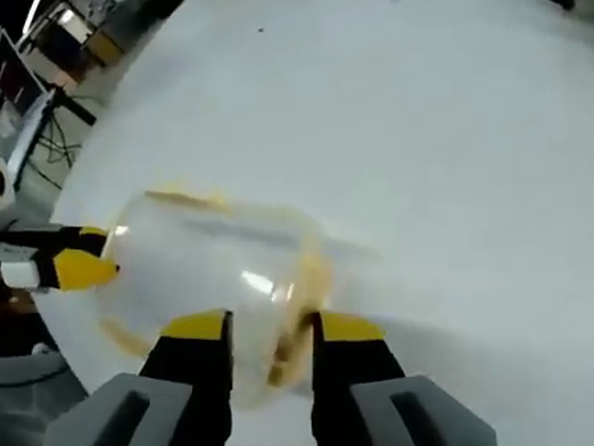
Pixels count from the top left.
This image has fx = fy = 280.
Prompt: Which sits further from the lens, point column 358, row 305 or point column 427, row 345?
Response: point column 358, row 305

Prompt: Is point column 350, row 7 more remote from the camera than point column 100, row 47?
Response: No

Prompt: Find how much deeper point column 64, row 215 is than point column 337, row 57 in this image. Use centimetres. Leave out the unit.
Response: 17.6

Prompt: Let me check the distance from point column 64, row 215 to point column 427, row 345. Use centimetres. Leave out the unit.
Response: 64.5

